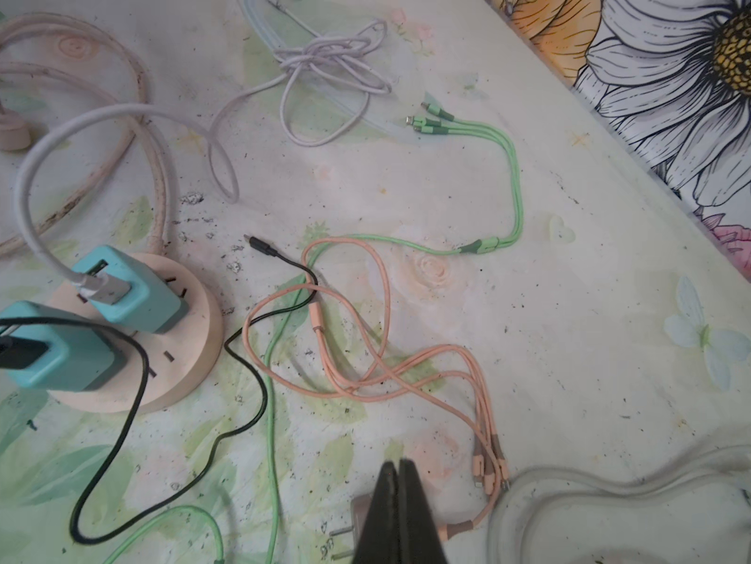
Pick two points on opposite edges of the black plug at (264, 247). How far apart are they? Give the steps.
Physical size ≈ 2.9 cm
Opposite edges: (245, 238), (278, 254)
Size in pixels = √((278 − 245)² + (254 − 238)²) = 37 px
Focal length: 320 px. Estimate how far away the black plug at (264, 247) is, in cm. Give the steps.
Distance = focal length × physical size / size in pixels = 320 × 2.9 / 37 = 25.1 cm
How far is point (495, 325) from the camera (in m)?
0.294
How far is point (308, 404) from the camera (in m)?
0.242
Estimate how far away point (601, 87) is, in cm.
43.0
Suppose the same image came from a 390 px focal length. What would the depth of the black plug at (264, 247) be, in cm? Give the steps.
Distance = focal length × physical size / size in pixels = 390 × 2.9 / 37 = 30.6 cm
